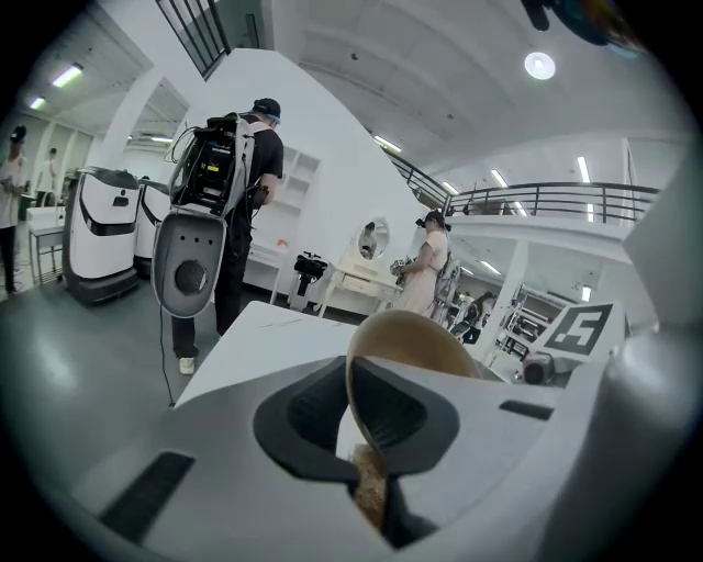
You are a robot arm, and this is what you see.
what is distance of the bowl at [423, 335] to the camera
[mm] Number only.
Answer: 137
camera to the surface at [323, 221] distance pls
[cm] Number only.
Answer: 206.8
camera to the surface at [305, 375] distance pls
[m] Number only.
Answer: 0.079
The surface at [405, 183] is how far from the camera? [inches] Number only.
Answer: 92.5
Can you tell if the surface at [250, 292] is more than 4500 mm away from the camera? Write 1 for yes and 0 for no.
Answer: 0
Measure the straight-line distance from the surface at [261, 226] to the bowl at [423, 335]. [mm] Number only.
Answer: 2149
